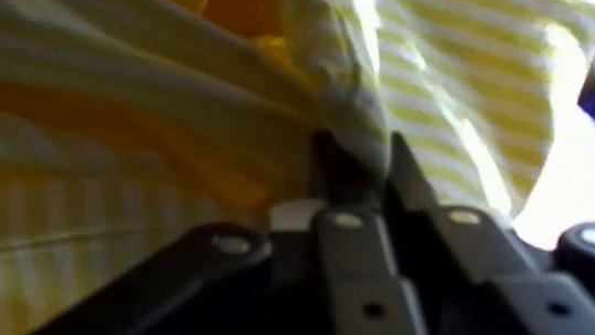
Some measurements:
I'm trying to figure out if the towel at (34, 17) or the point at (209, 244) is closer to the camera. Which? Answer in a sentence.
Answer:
Of the towel at (34, 17) and the point at (209, 244), the shallower in depth is the point at (209, 244).
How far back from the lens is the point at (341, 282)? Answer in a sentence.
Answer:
Looking through the camera, the point at (341, 282) is about 4.2 in away.
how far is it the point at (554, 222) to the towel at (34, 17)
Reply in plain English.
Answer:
Straight-line distance, the point at (554, 222) to the towel at (34, 17): 10.3 in.
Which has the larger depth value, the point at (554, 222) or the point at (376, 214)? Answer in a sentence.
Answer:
Checking the point at (554, 222) against the point at (376, 214), the farther from the camera turns out to be the point at (554, 222).
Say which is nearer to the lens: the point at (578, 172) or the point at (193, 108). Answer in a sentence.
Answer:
Depth-wise, of the point at (578, 172) and the point at (193, 108), the nearer is the point at (193, 108).
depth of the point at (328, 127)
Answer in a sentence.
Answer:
The depth at the point at (328, 127) is 6.0 in.
